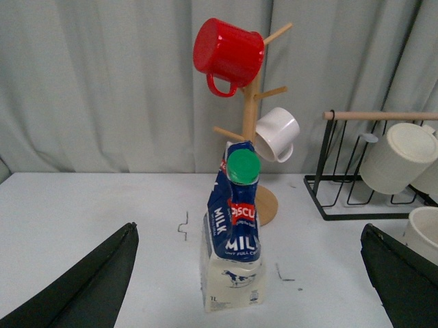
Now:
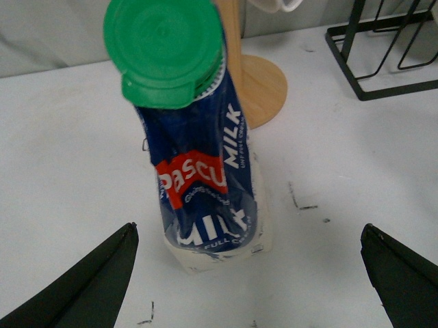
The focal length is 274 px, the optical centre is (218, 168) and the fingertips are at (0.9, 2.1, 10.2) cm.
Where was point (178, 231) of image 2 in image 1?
[228, 240]
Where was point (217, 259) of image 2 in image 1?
[234, 281]
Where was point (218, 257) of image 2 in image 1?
[235, 279]
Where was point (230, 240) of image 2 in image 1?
[249, 252]
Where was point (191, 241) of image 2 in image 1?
[233, 247]
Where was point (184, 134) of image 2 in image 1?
[242, 195]
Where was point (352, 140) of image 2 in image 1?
[318, 243]
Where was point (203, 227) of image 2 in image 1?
[239, 241]
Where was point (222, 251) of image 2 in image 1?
[243, 262]
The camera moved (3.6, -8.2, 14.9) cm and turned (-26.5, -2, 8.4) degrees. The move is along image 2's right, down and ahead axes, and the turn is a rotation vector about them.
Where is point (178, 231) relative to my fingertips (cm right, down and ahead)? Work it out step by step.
Match in image 1: (228, 240)
Lens distortion: small
Without the rotation = (228, 240) rotated by (26.5, 2, -8.4) degrees = (239, 108)
Parallax in y = 108 - 231 = -123 px
Pixels from centre = 108 - 168 = -60 px
Depth = (focal length * move down - pixels from centre * move ahead) / parallax = (274 * (-8.2) - (-60) * 14.9) / (-123) = (-2246.8 - (-894)) / (-123) = -1352.8 / (-123) = 11.0 cm
Right of the camera = (x - centre x) * depth / focal length = (178 - 218) * 11.0 / 274 = -1.6 cm
Down from the camera = (y - centre y) * depth / focal length = (231 - 168) * 11.0 / 274 = 2.5 cm
From the fingertips = (right, down, depth) - fingertips = (-1.6, 2.5, 11.0) - (0.9, 2.1, 10.2) = (-2.5, 0.4, 0.8) cm
If I closed now, would that point be between the fingertips? maybe
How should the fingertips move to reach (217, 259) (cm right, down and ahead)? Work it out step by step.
Match in image 1: (234, 281)
Lens distortion: small
Without the rotation = (234, 281) rotated by (26.5, 2, -8.4) degrees = (248, 145)
Parallax in y = 145 - 259 = -114 px
Pixels from centre = 145 - 168 = -23 px
Depth = (focal length * move down - pixels from centre * move ahead) / parallax = (274 * (-8.2) - (-23) * 14.9) / (-114) = (-2246.8 - (-342.7)) / (-114) = -1904.1 / (-114) = 16.7 cm
Right of the camera = (x - centre x) * depth / focal length = (217 - 218) * 16.7 / 274 = -0.1 cm
Down from the camera = (y - centre y) * depth / focal length = (259 - 168) * 16.7 / 274 = 5.5 cm
From the fingertips = (right, down, depth) - fingertips = (-0.1, 5.5, 16.7) - (0.9, 2.1, 10.2) = (-1.0, 3.4, 6.5) cm
If I closed now, would that point be between the fingertips? no
